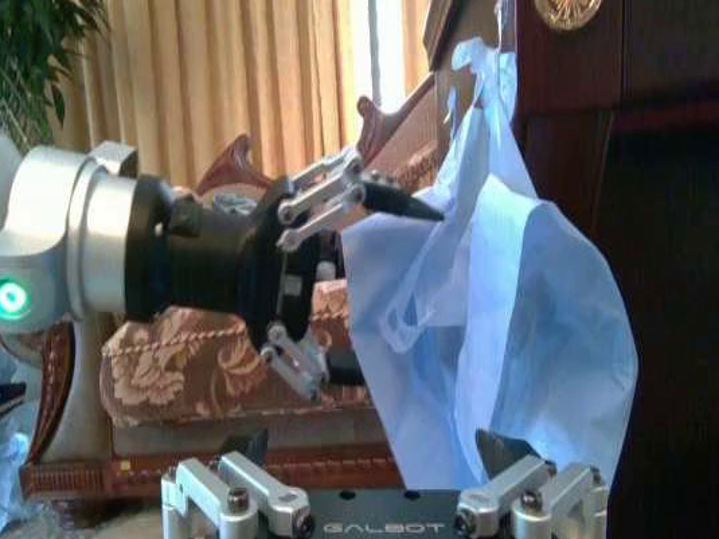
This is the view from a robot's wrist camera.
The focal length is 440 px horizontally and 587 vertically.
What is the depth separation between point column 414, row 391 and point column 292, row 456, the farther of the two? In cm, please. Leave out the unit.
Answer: 80.4
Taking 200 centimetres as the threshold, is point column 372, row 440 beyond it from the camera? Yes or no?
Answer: No.
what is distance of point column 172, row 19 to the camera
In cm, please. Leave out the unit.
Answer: 260.4
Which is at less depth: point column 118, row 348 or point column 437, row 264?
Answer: point column 437, row 264
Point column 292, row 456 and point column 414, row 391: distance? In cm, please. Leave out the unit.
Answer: 88.6
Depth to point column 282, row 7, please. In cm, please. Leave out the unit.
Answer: 255.1
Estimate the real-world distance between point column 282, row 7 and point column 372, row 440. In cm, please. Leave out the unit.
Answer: 208.9
